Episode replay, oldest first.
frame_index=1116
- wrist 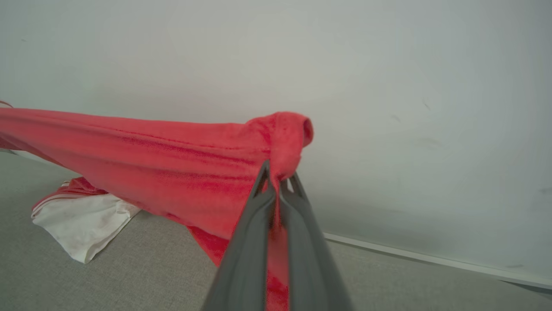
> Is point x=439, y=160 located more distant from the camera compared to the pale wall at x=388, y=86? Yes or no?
Yes
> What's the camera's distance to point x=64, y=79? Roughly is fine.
330 mm
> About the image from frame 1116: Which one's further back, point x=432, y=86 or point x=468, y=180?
Point x=468, y=180
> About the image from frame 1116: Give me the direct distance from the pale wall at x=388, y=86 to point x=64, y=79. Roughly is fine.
491 mm
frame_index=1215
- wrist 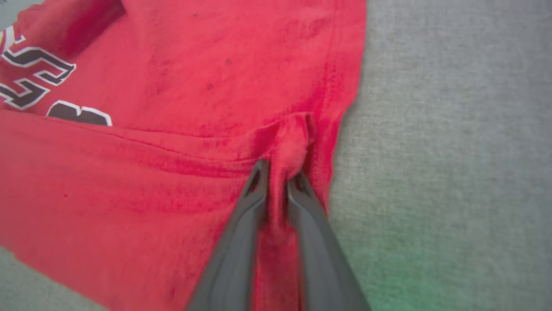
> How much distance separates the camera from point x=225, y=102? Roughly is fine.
115 mm
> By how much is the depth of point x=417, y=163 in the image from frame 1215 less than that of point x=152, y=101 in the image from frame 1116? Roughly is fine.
237 mm
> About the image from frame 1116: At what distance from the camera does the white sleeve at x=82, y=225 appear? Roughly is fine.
270 mm
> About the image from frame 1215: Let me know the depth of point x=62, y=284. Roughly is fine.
105 mm
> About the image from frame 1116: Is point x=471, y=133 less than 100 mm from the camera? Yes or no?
No
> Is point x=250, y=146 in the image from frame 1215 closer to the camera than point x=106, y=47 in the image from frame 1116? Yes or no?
Yes
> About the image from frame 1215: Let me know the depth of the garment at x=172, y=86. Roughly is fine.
126 mm
